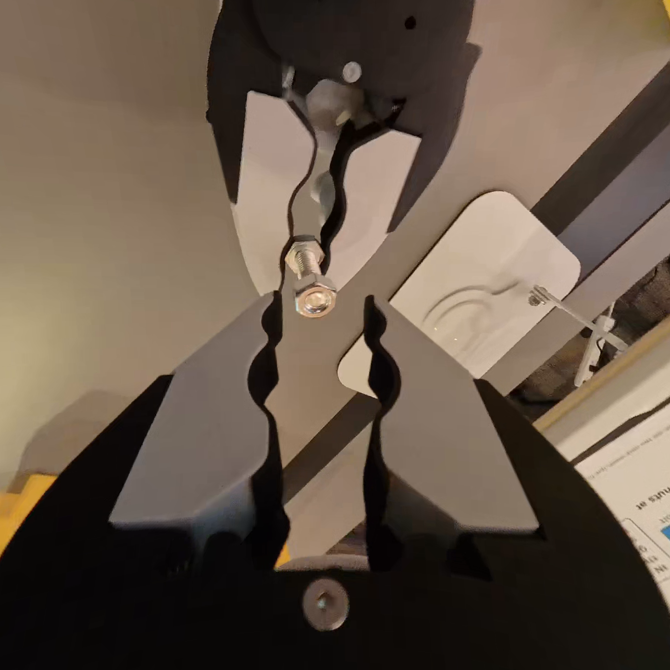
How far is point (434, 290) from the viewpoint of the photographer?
1.163ft

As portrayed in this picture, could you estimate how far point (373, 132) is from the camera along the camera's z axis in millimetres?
151

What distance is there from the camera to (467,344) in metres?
0.397

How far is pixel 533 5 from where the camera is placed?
0.248 m

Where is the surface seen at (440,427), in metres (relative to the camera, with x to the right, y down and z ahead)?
(0.022, 0.019, 0.081)

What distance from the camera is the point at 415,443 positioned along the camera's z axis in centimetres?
7.7

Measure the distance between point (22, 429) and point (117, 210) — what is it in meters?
0.226

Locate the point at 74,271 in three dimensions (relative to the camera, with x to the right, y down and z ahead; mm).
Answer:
(-184, -45, 267)

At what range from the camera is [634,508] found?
23.0cm

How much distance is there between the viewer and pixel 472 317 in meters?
0.374

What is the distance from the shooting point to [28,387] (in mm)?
309

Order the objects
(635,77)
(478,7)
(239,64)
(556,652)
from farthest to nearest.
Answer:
(635,77), (478,7), (239,64), (556,652)

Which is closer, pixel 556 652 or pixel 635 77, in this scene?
pixel 556 652

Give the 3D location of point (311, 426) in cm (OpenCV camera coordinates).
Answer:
(-2.7, 10.1, 42.7)

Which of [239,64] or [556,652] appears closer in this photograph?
[556,652]

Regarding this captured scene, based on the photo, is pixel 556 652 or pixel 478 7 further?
pixel 478 7

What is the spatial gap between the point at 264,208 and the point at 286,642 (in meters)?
0.145

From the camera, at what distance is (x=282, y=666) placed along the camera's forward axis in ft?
0.144

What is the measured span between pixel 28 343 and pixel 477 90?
0.374 m

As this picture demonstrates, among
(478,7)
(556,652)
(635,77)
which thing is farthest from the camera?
(635,77)

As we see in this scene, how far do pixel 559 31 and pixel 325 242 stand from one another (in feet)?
0.775

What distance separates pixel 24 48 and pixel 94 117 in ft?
0.128

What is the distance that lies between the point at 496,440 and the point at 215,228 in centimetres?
25.0
